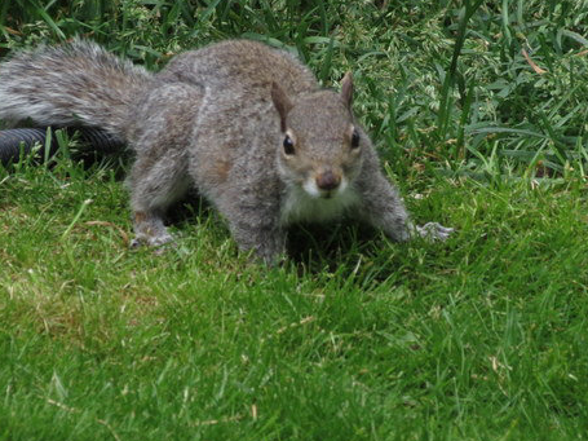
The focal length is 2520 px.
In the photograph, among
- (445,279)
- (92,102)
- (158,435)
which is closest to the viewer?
(158,435)

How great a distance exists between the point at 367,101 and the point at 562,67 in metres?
0.70

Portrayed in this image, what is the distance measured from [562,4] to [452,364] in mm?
3564

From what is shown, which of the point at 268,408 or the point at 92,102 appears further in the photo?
the point at 92,102

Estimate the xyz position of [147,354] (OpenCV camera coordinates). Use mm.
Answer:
(-371, 341, 6420)

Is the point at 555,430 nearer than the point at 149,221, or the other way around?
the point at 555,430

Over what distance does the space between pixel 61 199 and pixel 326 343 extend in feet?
5.95

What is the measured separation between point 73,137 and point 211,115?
1.00m

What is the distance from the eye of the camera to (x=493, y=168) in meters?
8.41

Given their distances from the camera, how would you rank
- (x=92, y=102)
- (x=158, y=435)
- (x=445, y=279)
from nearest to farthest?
(x=158, y=435)
(x=445, y=279)
(x=92, y=102)

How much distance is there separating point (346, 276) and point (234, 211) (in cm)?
39

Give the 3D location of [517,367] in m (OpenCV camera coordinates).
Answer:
(0.56, 0.37, 6.31)

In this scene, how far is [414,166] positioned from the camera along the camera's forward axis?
8.58 m

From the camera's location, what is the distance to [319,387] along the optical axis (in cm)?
604

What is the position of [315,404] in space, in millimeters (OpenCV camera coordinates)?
(51, 428, 5898)

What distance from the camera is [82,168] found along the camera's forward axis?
28.6 feet

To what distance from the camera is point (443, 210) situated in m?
8.05

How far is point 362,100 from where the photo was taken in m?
9.04

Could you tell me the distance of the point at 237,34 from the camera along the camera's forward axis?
990 cm

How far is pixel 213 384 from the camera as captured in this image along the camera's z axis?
6.06 m

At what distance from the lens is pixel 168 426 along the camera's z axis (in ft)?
18.8

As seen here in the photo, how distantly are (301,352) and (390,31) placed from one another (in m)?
3.12

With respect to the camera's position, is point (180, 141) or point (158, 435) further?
point (180, 141)
